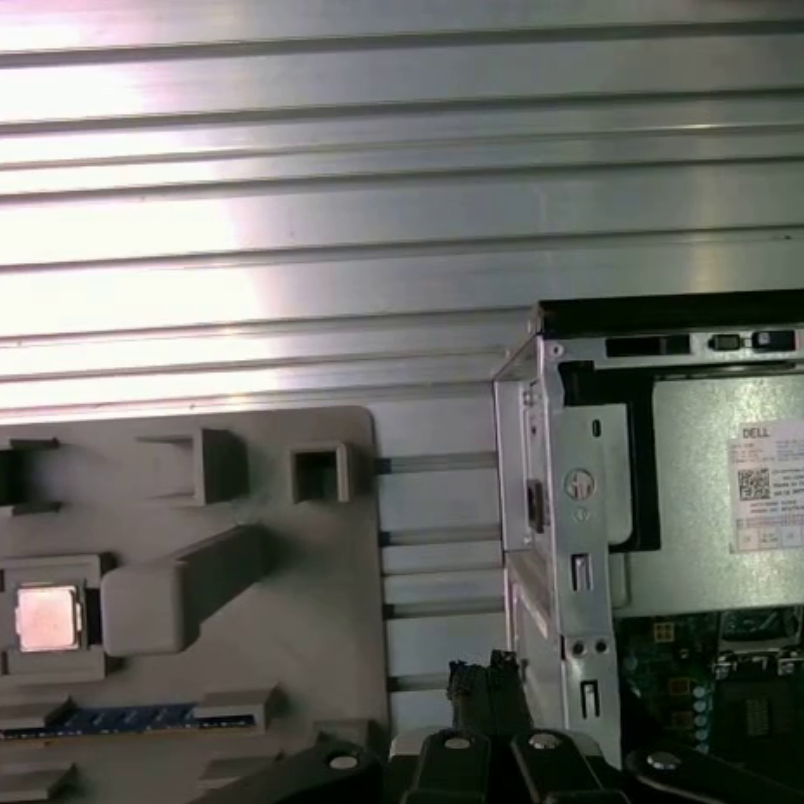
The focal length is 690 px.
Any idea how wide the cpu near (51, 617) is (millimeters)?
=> 33 mm
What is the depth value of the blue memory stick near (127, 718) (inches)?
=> 13.8 in
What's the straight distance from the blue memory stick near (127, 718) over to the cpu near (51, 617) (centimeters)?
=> 6.5 cm
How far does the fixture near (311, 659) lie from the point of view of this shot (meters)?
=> 0.368 m
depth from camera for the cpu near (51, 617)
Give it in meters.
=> 0.352 m
